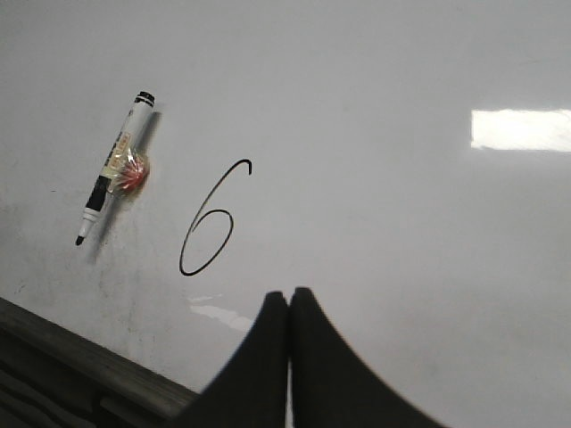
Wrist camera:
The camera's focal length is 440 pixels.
(1) The spot at (x=314, y=180) — depth, in millimetres? Number only.
Solution: 294
(2) What's the distance from my viewpoint to the spot at (x=426, y=132), in millimetres? Number only.
Solution: 268
(3) Depth to the spot at (x=335, y=368), please. Use millimetres. Number only.
Solution: 77
